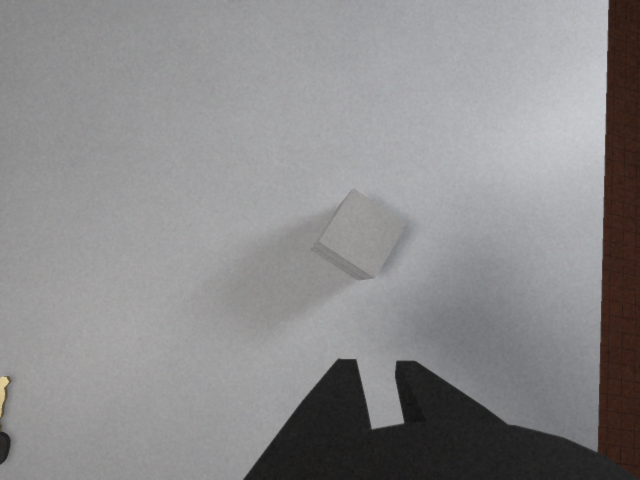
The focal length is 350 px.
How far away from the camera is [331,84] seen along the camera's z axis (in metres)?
0.27

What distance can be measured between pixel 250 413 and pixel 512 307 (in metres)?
0.21

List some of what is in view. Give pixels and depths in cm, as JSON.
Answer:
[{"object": "block", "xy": [359, 236], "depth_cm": 21.7}]

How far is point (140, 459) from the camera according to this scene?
0.713ft

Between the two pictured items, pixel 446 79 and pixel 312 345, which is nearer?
pixel 312 345

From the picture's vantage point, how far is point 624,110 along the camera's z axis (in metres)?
1.23

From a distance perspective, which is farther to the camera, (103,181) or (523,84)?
(523,84)

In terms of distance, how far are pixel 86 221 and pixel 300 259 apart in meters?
0.14

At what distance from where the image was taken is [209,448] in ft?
0.73

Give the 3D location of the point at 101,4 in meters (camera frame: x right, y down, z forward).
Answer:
(-0.159, -0.171, 0.256)

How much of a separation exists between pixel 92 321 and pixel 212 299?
0.245 ft

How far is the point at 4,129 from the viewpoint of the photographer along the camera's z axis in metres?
0.23

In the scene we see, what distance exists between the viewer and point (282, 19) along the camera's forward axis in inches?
10.87

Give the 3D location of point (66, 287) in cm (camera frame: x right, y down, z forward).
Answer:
(-16.2, 3.0, 22.5)

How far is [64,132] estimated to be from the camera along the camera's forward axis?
23.9cm

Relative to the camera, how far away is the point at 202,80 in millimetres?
259

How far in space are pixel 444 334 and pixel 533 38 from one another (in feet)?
0.89

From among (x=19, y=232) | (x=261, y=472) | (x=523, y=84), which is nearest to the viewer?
(x=261, y=472)
